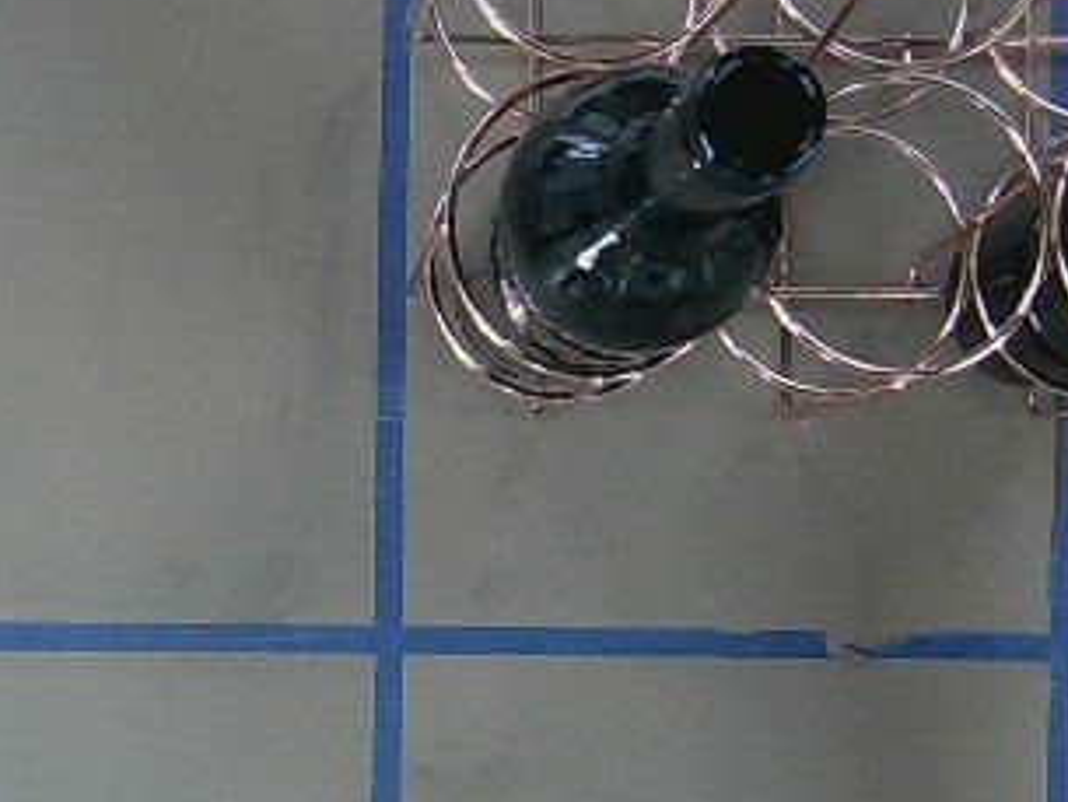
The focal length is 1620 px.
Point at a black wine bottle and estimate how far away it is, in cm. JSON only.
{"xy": [639, 222], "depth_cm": 37.9}
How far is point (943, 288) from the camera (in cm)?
56.3
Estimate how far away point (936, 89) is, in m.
0.569
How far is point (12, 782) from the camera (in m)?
0.560
